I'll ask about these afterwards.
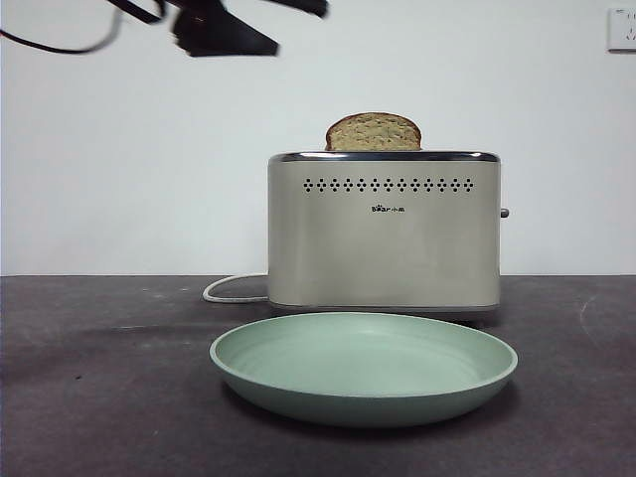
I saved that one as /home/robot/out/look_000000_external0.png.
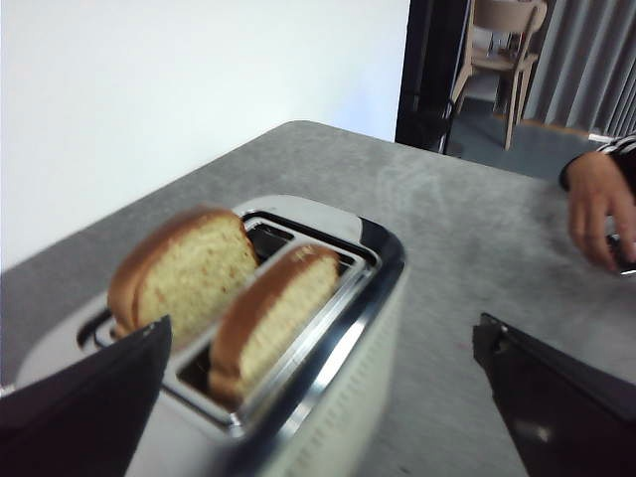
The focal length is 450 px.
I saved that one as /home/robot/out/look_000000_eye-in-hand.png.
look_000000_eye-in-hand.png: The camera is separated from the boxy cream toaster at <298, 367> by 25 centimetres.
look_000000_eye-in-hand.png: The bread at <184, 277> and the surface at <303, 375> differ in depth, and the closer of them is the surface at <303, 375>.
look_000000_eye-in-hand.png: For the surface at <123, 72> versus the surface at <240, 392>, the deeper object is the surface at <123, 72>.
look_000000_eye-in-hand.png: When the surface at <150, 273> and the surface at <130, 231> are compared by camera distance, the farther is the surface at <130, 231>.
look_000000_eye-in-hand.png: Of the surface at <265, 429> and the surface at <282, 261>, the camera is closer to the surface at <265, 429>.
